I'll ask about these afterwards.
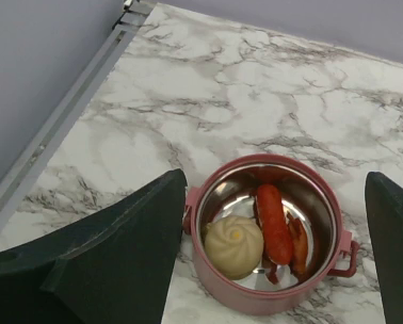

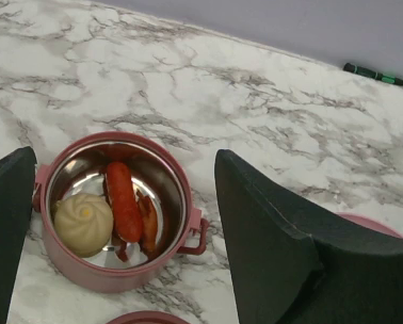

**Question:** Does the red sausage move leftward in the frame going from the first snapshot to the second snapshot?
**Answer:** Yes

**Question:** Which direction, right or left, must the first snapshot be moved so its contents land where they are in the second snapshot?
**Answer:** Left

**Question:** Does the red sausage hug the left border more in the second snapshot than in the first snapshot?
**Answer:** Yes

